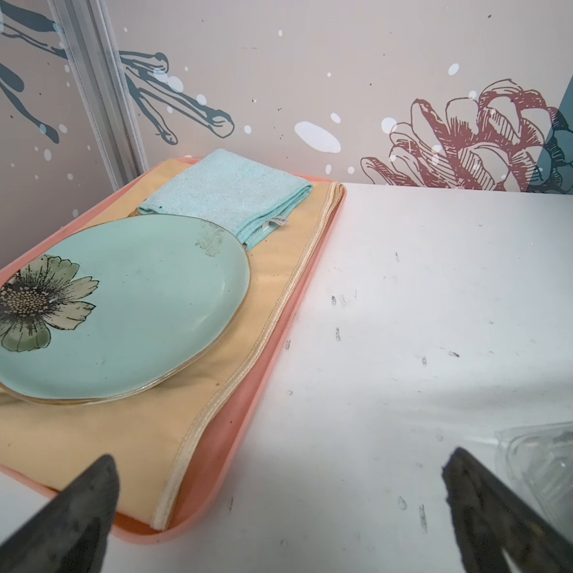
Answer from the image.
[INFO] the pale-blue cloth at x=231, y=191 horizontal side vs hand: left
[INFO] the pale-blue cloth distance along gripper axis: 31.8 centimeters
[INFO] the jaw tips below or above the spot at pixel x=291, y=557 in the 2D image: above
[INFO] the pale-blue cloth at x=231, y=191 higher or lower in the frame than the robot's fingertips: higher
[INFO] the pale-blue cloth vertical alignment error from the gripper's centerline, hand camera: up: 0.8 centimeters
